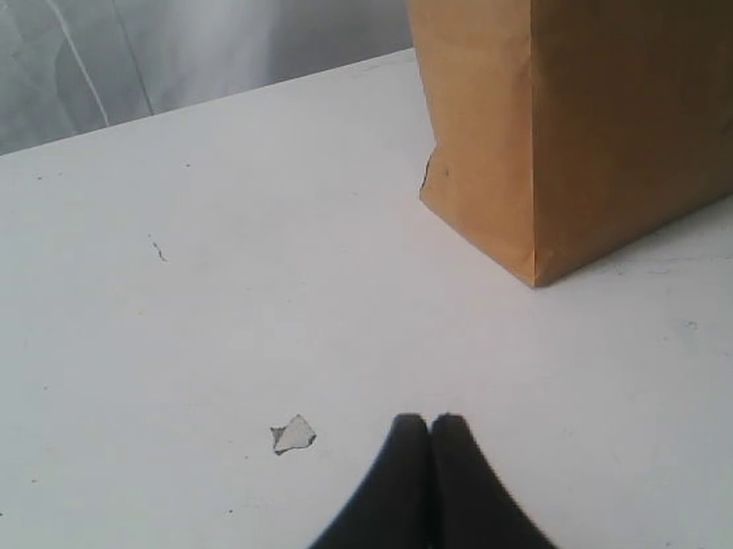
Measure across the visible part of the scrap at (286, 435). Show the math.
Actual size ≈ 2.0 cm
Edges: (273, 439), (312, 429)
Size in pixels = √((312 - 273)² + (439 - 429)²) = 40 px
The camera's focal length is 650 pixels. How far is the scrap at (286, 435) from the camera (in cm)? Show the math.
Distance from the camera = focal length × actual size / size in pixels = 650 × 2.0 / 40 = 32.5 cm
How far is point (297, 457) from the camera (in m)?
0.310
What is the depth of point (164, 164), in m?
0.584
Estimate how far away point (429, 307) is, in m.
0.393
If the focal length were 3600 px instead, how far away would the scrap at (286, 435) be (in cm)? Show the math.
Distance from the camera = focal length × actual size / size in pixels = 3600 × 2.0 / 40 = 180.0 cm
